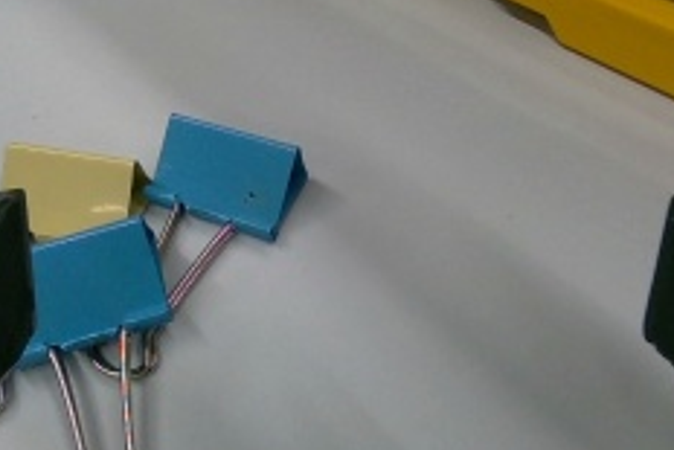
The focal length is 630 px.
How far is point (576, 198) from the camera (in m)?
0.182
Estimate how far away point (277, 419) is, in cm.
14.7
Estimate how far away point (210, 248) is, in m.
0.178
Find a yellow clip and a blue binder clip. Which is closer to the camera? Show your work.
Yellow clip: pixel (82, 187), depth ≈ 18.0 cm
Blue binder clip: pixel (97, 283), depth ≈ 15.6 cm
Comparison: 15.6 < 18.0
Closer: blue binder clip
